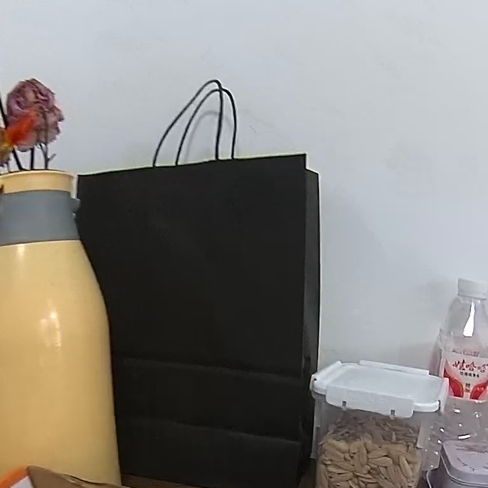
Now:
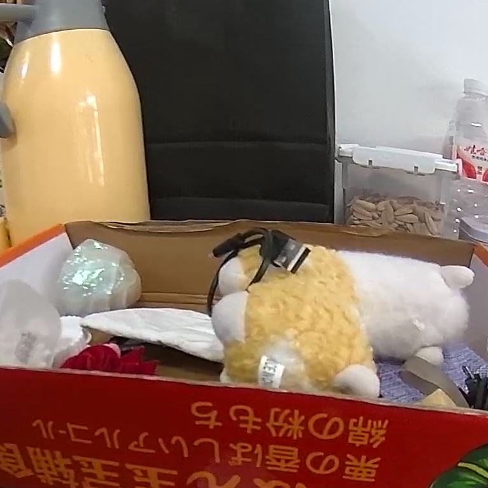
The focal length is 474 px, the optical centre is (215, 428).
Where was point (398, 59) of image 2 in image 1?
[391, 257]
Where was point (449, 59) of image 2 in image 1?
[445, 254]
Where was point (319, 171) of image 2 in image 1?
[294, 405]
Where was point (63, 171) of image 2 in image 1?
[25, 407]
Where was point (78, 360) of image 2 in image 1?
out of view
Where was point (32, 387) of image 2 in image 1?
out of view
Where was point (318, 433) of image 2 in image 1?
out of view
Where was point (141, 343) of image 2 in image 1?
out of view
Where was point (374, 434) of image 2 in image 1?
out of view
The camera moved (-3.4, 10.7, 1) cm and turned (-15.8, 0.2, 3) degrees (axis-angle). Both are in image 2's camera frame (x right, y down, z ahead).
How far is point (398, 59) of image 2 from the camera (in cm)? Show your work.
Same point in image 1: (391, 257)
Lens distortion: too large to triangulate
Depth by eye ~ 38.8 cm
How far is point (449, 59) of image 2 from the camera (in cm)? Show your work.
Same point in image 1: (445, 254)
Lens distortion: too large to triangulate
Depth by eye ~ 36.6 cm
